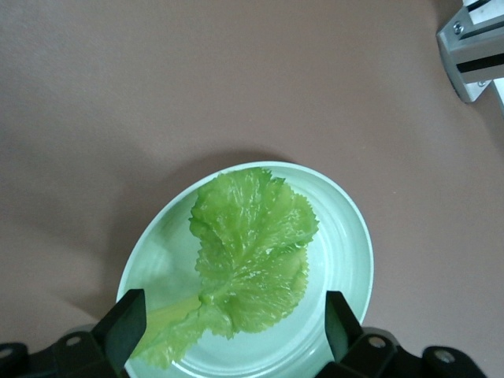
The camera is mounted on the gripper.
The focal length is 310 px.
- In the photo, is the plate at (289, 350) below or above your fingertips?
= Below.
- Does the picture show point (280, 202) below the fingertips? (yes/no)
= No.
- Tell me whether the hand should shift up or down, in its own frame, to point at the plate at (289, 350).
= Down.
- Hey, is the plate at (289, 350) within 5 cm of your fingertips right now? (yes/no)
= No.
